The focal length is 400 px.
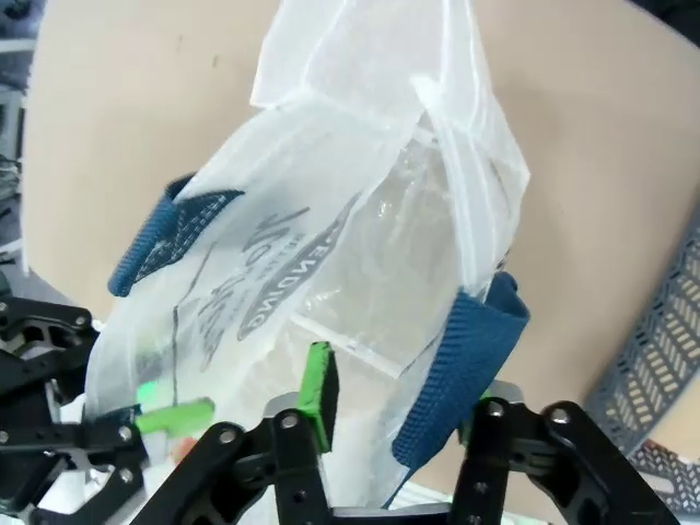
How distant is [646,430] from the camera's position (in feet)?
0.73

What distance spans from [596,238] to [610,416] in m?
0.16

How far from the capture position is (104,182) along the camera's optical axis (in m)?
0.42

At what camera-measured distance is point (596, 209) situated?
1.000ft

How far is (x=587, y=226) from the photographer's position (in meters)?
0.31

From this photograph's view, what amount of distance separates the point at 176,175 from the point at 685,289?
0.51 metres

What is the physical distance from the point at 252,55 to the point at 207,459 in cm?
35.4

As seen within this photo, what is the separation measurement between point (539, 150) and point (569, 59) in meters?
0.09

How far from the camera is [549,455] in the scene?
0.09 metres

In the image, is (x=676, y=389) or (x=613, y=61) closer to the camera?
(x=676, y=389)

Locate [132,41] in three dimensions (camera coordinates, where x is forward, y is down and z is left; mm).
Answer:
(349, -261, 248)

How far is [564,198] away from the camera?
1.017ft

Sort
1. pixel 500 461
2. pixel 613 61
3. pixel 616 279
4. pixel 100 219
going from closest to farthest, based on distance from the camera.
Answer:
pixel 500 461 < pixel 613 61 < pixel 616 279 < pixel 100 219

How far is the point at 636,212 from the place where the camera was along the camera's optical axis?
0.967ft

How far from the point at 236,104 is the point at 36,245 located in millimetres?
444

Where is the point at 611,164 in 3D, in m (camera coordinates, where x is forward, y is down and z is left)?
(0.288, -0.093, -0.230)

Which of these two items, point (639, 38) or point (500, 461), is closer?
point (500, 461)

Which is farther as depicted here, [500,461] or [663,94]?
[663,94]

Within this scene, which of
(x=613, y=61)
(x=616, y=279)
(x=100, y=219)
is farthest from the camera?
(x=100, y=219)

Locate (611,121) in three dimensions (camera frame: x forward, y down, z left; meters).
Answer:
(0.275, -0.129, -0.227)

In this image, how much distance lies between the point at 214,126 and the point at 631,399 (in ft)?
1.53

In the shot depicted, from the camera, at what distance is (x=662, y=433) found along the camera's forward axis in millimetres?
357

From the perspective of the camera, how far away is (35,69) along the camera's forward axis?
1.280 ft
